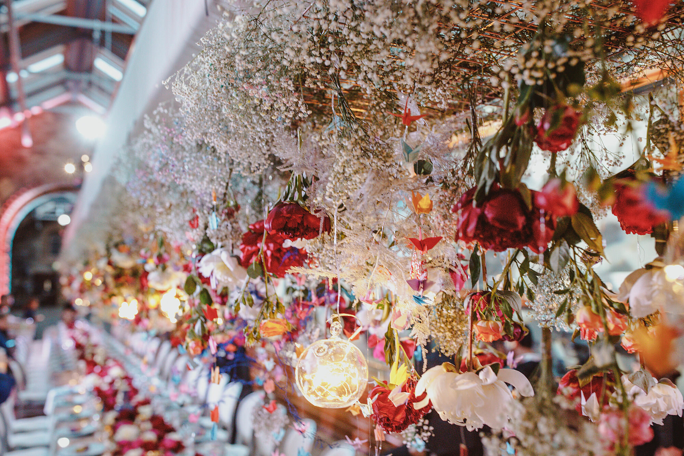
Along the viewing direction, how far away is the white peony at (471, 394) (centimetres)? 56.0 cm.
